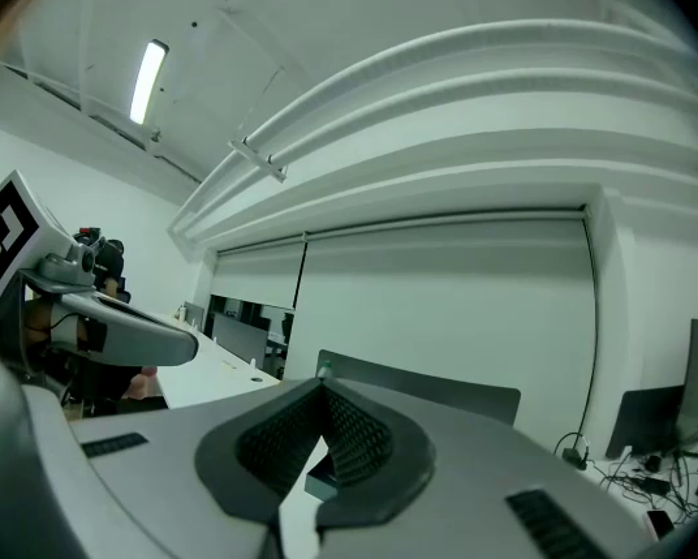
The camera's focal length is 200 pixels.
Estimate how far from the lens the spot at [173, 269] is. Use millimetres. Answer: Approximately 2319 mm.
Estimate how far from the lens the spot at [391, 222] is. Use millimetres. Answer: Approximately 1182 mm.
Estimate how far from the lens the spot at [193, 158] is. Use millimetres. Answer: Approximately 2299 mm.
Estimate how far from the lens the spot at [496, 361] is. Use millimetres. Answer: Approximately 740 mm.
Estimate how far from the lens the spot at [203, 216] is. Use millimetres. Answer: Approximately 1872 mm.
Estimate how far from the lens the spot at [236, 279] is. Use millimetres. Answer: Approximately 1984 mm.
